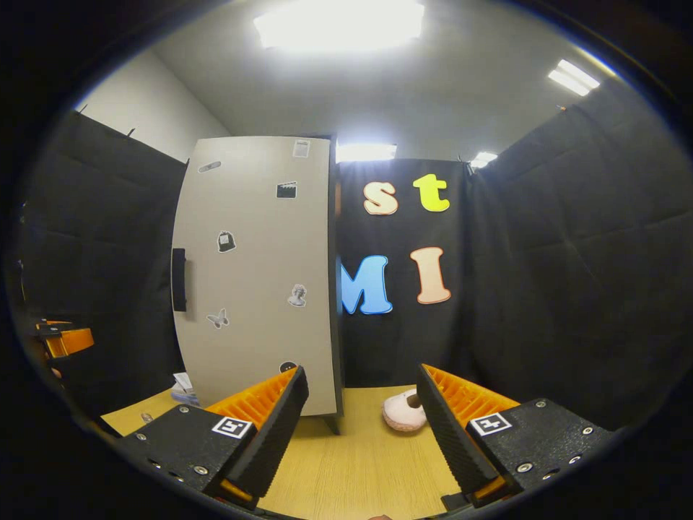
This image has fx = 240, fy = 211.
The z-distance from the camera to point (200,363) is 365 millimeters.
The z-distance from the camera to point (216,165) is 425 millimeters.
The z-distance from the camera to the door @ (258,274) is 440 millimeters.
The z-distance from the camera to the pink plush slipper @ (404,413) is 481 millimeters.
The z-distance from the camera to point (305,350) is 450 millimeters.
